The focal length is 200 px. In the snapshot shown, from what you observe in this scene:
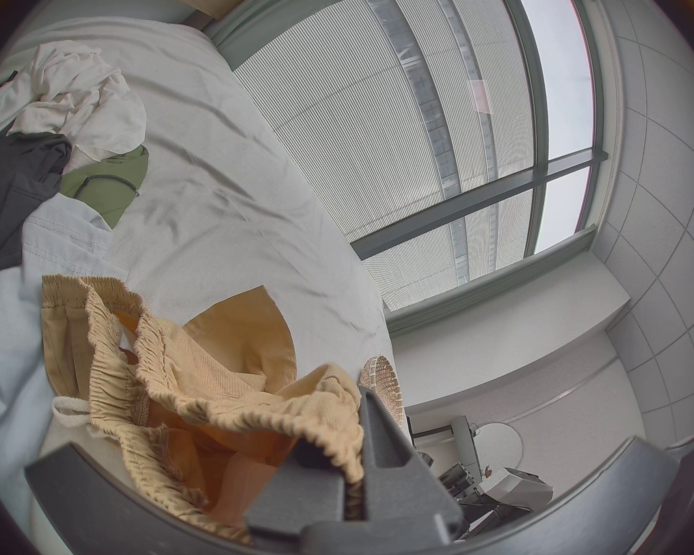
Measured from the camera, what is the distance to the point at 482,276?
5.687ft

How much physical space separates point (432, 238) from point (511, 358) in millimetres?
1340

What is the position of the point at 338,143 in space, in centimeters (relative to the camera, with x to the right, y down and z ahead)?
(-4.6, -75.6, 103.2)

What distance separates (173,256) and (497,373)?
2.205 meters

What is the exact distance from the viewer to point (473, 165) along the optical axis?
3.831 ft

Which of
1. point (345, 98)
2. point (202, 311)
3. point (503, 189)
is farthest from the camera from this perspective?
point (503, 189)

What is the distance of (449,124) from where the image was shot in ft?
3.223

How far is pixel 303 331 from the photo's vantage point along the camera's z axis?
18.75 inches

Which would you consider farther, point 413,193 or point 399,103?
point 413,193

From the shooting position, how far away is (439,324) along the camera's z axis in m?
2.002

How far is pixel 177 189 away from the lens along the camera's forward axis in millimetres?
271

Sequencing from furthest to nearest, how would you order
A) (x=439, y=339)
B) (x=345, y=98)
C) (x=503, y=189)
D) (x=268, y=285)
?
(x=439, y=339), (x=503, y=189), (x=345, y=98), (x=268, y=285)

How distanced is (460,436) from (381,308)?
5.535 feet

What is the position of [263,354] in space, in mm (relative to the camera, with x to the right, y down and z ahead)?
(-126, 115, 284)

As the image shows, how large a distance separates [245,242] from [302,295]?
0.669 ft

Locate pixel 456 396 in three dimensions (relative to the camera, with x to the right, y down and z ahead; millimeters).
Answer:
(1049, 1126, 1621)

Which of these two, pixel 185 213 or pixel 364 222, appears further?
pixel 364 222

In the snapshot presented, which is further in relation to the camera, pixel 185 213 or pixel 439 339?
pixel 439 339

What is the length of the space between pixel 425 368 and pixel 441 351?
229 mm

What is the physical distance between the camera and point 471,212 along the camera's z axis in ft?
4.178

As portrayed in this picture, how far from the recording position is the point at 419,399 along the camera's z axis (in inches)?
65.59

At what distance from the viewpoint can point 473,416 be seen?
70.43 inches

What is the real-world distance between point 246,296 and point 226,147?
0.446 metres
